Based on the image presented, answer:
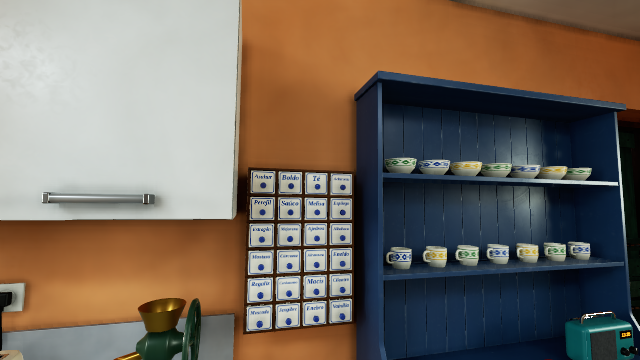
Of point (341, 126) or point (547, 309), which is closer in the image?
point (341, 126)

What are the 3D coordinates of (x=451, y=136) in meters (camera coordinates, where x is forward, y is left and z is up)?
(1.291, -0.588, 0.195)

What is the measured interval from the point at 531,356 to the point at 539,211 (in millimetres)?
634

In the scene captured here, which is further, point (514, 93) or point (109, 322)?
point (514, 93)

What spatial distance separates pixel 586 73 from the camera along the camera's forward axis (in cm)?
157.7

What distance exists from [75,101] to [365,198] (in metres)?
0.881

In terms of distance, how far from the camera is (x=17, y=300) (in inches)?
34.50

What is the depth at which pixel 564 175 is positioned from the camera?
4.368ft

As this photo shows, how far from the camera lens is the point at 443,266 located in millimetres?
1095

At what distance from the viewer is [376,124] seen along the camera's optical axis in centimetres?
100.8

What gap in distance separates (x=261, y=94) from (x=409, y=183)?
2.314ft

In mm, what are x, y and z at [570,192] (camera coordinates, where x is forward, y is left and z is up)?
(1442, -1252, -62)

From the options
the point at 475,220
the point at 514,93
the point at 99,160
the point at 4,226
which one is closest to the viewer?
the point at 99,160

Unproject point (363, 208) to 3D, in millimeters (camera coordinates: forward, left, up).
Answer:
(1097, -165, -108)

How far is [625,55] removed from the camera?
5.471 feet

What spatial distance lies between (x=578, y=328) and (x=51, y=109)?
5.978 ft

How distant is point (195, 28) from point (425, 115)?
947mm

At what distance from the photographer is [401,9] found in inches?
51.63

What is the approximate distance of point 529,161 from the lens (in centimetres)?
139.2

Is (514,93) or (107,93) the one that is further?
(514,93)

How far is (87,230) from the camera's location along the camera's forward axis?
945 mm

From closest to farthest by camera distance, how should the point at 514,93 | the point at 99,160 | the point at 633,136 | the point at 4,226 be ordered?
the point at 99,160
the point at 4,226
the point at 514,93
the point at 633,136

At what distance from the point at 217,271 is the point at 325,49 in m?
0.970
